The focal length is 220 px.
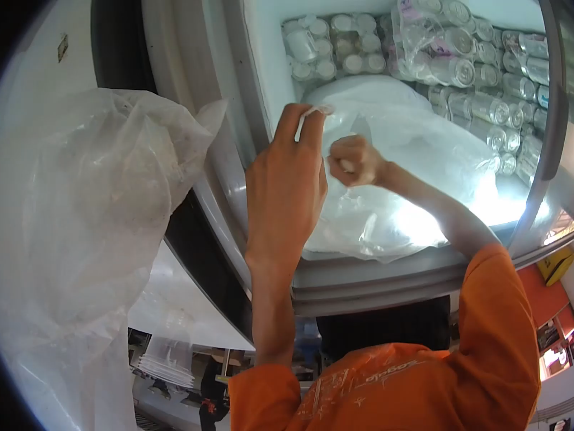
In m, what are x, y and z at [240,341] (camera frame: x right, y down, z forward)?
(-0.084, 0.214, 0.328)

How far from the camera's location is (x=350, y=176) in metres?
0.304

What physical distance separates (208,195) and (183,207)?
0.135 metres

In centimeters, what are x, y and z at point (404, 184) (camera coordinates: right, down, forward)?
(17.6, -4.8, 29.6)

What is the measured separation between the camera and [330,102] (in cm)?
62.9

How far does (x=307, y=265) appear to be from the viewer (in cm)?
33.9

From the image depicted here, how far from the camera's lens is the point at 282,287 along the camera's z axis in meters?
0.194

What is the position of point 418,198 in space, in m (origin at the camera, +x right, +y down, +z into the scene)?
(0.196, -0.026, 0.287)

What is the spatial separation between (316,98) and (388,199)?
0.489 m

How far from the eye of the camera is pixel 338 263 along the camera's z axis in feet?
1.125

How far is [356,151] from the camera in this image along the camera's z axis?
0.277m

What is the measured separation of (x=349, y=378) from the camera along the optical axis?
0.771ft

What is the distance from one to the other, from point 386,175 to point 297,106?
0.672ft

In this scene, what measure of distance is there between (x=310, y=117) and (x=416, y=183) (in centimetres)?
22.1

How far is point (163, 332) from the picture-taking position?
261 mm

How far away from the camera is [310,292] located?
0.304m
